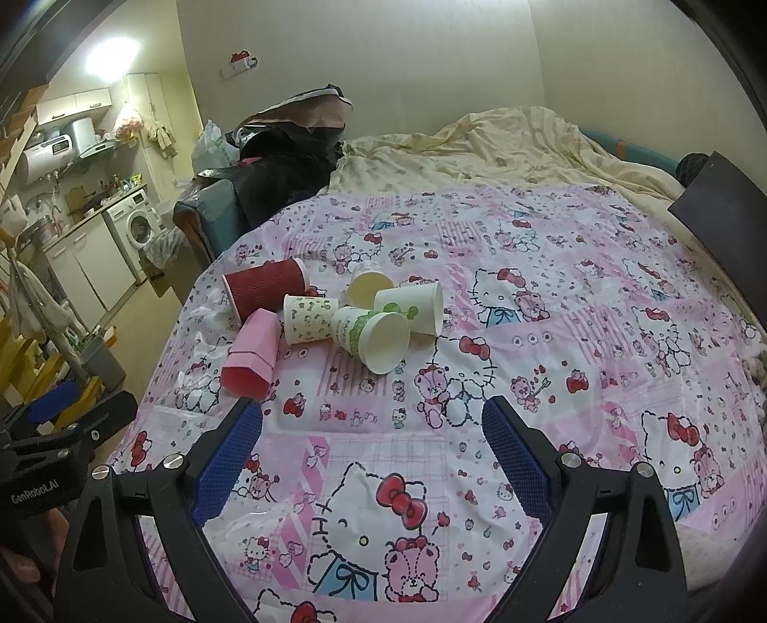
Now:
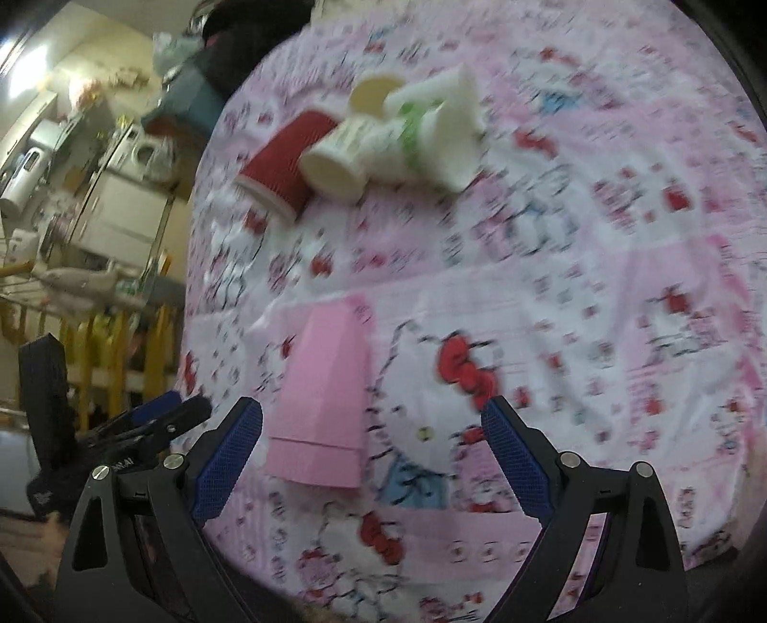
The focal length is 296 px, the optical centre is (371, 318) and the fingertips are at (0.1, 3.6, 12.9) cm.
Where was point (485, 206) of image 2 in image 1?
[429, 390]
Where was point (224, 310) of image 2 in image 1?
[192, 411]
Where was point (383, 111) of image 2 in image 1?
[372, 306]
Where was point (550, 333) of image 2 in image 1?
[466, 478]
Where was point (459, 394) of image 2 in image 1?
[394, 515]
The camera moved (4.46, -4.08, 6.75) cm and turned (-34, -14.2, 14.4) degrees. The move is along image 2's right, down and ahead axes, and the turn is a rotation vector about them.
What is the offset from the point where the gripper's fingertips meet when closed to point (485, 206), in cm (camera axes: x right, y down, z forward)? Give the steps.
In image 1: (429, 390)
Lens distortion: too large to triangulate
Depth by eye: about 21.4 cm
Right of the camera: about 9.2 cm
Down from the camera: about -9.0 cm
From the fingertips = (right, down, depth) - fingertips = (9.2, -9.0, 21.4) - (0.1, 3.6, 12.9) = (9.1, -12.6, 8.5) cm
Between the fingers? no
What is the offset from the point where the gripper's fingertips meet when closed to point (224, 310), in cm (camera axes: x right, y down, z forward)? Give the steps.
In image 1: (192, 411)
Lens distortion: too large to triangulate
Depth by eye: about 32.6 cm
Right of the camera: about -17.7 cm
Down from the camera: about -1.0 cm
From the fingertips = (right, down, depth) - fingertips = (-17.7, -1.0, 32.6) - (0.1, 3.6, 12.9) = (-17.8, -4.6, 19.7) cm
Between the fingers? no
